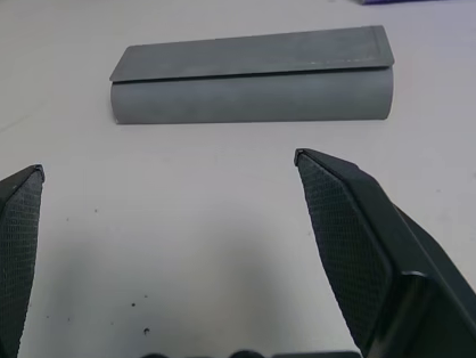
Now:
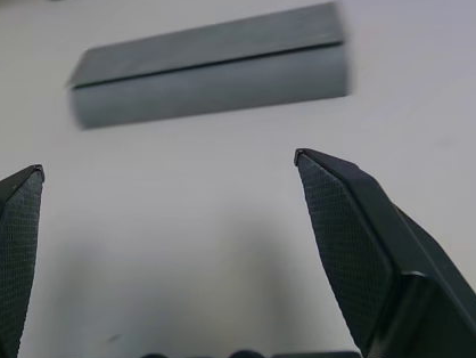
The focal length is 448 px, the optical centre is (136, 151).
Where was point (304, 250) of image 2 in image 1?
hidden
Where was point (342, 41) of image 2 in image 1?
[386, 66]
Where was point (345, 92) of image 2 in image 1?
[384, 116]
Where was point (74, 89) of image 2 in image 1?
[113, 84]
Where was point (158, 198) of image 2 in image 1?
[190, 201]
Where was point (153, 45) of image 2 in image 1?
[195, 49]
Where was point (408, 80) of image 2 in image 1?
[446, 111]
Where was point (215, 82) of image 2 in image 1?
[255, 93]
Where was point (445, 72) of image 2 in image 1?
out of view
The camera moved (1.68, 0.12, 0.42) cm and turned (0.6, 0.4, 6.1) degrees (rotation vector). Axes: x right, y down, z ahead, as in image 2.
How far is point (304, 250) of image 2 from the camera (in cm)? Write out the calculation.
Match in image 1: hidden, so can't triangulate
Depth by eye: about 17.5 cm
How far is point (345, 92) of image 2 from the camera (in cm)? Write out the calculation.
Match in image 1: (384, 116)
Lens distortion: small
Without the rotation = (384, 116) rotated by (-0.6, -0.4, -6.1) degrees = (375, 95)
Shift in x = 375 - 345 = 30 px
Pixels from centre = 375 - 136 = 239 px
Depth = (focal length * move right - pixels from centre * move ahead) / shift = (448 * 1.68 - 239 * 0.42) / 30 = (752.64 - 100.38) / 30 = 652.26 / 30 = 21.7 cm
